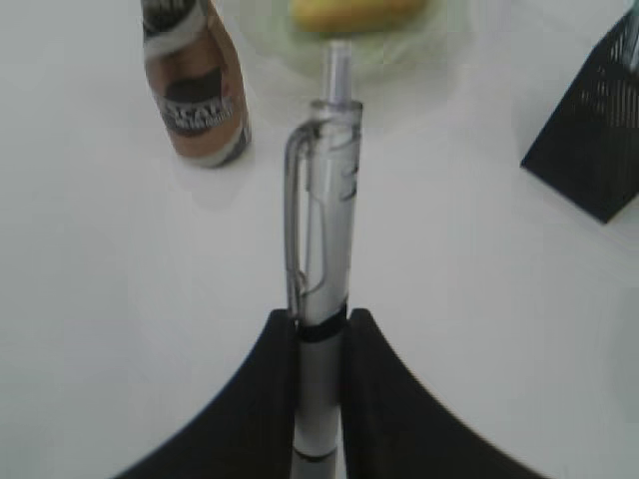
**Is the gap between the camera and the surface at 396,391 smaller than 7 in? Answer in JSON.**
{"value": true}

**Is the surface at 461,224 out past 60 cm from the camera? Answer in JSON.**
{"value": false}

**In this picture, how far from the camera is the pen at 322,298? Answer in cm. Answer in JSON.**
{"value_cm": 10.4}

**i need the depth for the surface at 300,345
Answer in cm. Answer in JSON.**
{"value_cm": 10.7}

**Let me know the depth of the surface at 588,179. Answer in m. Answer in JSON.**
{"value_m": 0.333}

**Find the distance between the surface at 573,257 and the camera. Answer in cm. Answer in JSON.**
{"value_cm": 33.3}

